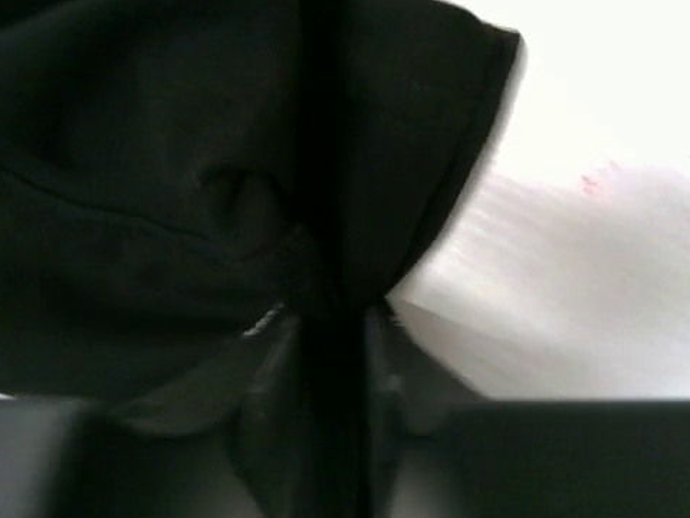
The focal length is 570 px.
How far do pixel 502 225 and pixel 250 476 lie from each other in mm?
75

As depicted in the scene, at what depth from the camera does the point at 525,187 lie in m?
0.121

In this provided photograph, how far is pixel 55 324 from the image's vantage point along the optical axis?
168 mm

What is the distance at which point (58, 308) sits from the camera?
0.167m

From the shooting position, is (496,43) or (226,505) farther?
(496,43)

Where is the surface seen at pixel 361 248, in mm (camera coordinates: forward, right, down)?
(131, 4, -3)

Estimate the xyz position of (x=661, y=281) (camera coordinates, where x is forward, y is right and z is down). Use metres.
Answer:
(0.113, 0.065, 0.005)

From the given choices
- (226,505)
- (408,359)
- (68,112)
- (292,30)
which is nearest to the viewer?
(226,505)

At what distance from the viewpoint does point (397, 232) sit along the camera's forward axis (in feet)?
0.423

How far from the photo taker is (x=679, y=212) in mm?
108

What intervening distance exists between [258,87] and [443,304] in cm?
6.8

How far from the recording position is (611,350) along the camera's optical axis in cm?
12.2

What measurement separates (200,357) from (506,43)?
108 millimetres

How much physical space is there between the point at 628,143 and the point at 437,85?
40 millimetres

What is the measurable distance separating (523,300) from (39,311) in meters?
0.139

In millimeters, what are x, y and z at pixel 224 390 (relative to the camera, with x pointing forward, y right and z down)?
(86, -18, 20)

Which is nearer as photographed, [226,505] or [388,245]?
[226,505]

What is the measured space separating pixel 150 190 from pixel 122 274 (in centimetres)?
2.6

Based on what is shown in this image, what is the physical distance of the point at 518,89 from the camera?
11.5 cm

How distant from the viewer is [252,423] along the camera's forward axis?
0.088m

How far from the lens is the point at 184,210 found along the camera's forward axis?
141 mm

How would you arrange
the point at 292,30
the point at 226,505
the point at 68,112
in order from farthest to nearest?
the point at 68,112 > the point at 292,30 > the point at 226,505
